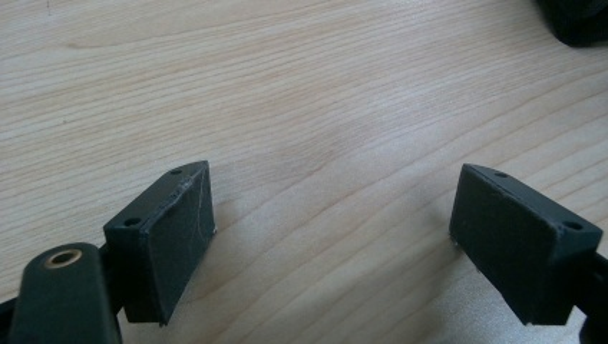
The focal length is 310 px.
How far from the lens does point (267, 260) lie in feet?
0.32

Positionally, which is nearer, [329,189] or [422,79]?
[329,189]

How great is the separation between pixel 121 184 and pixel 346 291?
0.08m

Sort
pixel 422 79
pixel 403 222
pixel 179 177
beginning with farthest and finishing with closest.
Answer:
pixel 422 79
pixel 403 222
pixel 179 177

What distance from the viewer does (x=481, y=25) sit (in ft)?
0.46

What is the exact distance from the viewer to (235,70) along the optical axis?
0.421 feet

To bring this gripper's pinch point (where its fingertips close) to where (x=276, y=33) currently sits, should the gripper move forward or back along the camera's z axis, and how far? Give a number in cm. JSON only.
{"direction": "forward", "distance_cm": 2.4}

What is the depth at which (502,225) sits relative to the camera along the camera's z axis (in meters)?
0.07

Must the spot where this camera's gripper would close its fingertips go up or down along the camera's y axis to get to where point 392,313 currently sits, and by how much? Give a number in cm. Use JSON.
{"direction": "down", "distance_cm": 3.3}

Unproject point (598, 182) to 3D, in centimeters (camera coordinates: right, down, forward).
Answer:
(10.2, 0.4, 10.7)

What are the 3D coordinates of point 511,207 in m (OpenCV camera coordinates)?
(0.044, 0.007, 0.065)

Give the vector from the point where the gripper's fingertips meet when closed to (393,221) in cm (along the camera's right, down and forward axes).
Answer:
(2.0, 0.9, -1.2)

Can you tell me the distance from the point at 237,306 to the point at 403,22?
0.441 ft

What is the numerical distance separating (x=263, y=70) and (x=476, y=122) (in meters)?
0.09

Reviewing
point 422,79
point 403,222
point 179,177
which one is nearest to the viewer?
point 179,177

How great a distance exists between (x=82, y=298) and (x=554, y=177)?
13.7 centimetres

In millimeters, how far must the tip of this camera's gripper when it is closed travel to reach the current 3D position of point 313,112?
31

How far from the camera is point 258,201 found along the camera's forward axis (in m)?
0.10

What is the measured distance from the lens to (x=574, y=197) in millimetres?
105

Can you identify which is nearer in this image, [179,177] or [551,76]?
[179,177]

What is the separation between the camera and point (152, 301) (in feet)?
0.20

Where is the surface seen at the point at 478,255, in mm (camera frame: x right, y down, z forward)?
(44, 21, 79)

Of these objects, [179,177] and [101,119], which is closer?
[179,177]

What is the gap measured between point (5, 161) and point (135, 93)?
50mm

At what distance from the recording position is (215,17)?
0.14m

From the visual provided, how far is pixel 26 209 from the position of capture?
10.3 centimetres

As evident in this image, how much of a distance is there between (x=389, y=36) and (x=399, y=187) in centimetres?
7.2
